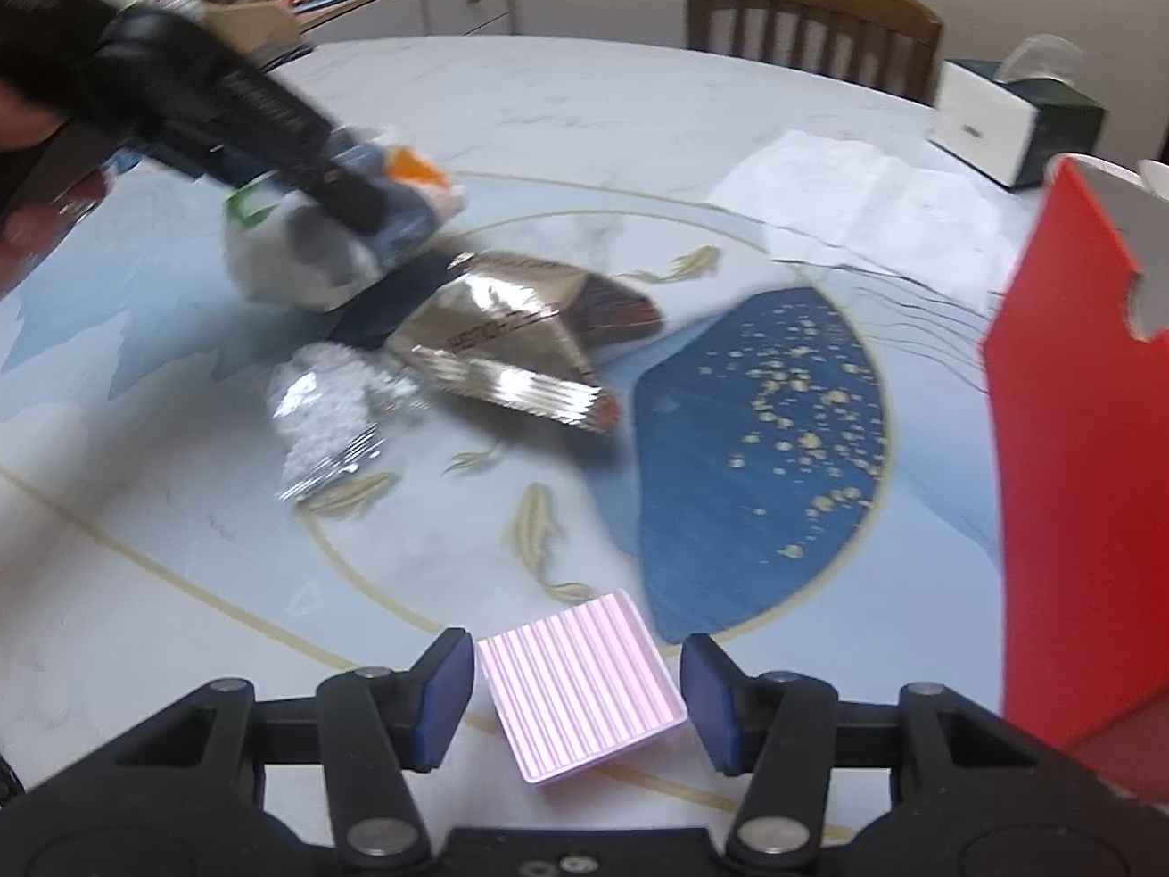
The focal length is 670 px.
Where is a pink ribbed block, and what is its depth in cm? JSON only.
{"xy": [582, 688], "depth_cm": 15.0}
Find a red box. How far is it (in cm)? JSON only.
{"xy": [1117, 430], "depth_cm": 14.2}
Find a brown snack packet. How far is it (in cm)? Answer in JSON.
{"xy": [507, 333], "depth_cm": 22.6}
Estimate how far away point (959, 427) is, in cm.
24.6
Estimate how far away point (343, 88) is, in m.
0.510
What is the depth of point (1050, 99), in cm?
32.6
